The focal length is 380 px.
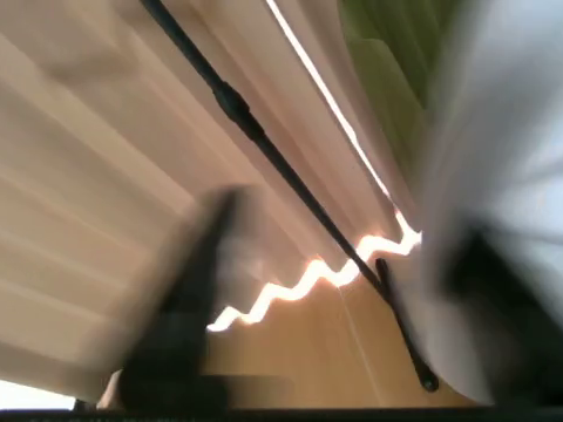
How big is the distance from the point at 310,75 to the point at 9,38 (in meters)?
0.499

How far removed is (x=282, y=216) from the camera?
1.026 metres

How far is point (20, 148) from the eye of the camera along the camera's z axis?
27.62 inches

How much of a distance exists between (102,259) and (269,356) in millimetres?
650

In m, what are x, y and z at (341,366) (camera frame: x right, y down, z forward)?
(0.185, 0.478, 1.159)

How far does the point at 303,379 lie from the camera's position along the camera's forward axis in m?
1.199

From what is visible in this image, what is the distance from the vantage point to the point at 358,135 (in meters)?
0.916

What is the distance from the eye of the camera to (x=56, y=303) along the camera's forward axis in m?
1.030

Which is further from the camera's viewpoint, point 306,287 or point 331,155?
point 306,287

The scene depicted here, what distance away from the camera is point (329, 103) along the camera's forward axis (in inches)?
32.77

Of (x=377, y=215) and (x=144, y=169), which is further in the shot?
(x=377, y=215)

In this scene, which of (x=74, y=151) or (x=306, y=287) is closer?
(x=74, y=151)

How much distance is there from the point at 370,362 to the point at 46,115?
3.333 ft

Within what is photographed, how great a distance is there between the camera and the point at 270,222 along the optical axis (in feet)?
3.368

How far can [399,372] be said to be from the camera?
1.068 metres

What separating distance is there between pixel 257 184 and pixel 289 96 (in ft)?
0.756

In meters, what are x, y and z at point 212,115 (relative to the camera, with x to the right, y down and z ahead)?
(-0.136, -0.191, 0.767)

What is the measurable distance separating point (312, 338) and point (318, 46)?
91.0cm

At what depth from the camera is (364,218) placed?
1.159 meters

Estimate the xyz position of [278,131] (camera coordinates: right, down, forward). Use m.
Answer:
(-0.006, -0.178, 0.854)

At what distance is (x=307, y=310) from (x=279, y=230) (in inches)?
15.92
